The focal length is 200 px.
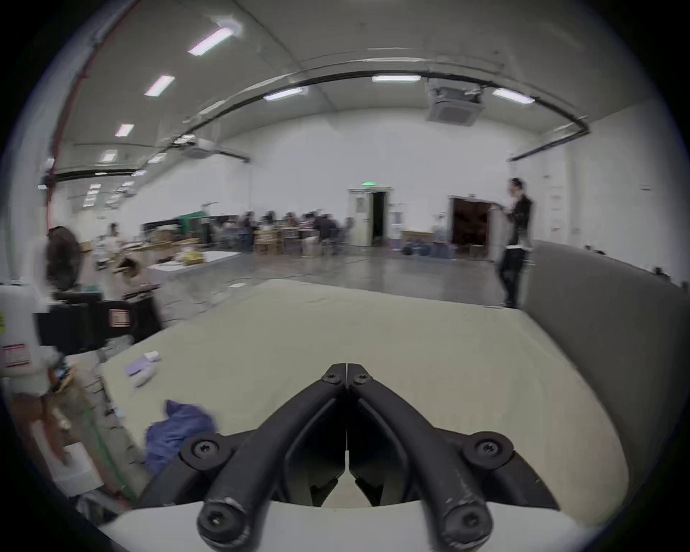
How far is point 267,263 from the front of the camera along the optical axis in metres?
4.528

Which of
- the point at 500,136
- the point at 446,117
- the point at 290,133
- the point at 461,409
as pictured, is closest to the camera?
the point at 461,409

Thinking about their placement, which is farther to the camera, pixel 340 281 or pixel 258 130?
pixel 258 130

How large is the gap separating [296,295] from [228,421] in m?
0.947

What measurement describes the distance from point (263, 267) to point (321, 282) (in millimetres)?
1569

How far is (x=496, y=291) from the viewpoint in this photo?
3.168 m

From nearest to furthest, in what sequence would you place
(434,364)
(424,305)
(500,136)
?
(434,364) → (424,305) → (500,136)

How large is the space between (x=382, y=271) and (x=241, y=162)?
8356 millimetres

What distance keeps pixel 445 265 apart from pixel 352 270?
2.689m

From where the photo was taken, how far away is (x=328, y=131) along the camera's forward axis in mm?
6436

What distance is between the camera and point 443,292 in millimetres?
3113

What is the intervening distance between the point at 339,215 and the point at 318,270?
380.2 centimetres

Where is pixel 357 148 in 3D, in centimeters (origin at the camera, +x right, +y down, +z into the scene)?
(44.5, -455.0, 638.0)

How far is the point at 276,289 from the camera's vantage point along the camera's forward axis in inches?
55.42

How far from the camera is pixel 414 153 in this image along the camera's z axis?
592.1 cm

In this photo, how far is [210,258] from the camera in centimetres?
128.0

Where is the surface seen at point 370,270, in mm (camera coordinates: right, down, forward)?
(553, -131, 4352)

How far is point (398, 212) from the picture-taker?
21.730 feet

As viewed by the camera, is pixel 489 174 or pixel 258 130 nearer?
pixel 489 174

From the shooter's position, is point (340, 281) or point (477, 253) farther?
point (477, 253)

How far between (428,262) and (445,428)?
5.470 metres

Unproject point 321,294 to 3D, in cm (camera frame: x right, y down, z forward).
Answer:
(-15.8, 12.1, 137.0)

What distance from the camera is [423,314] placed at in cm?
109.6
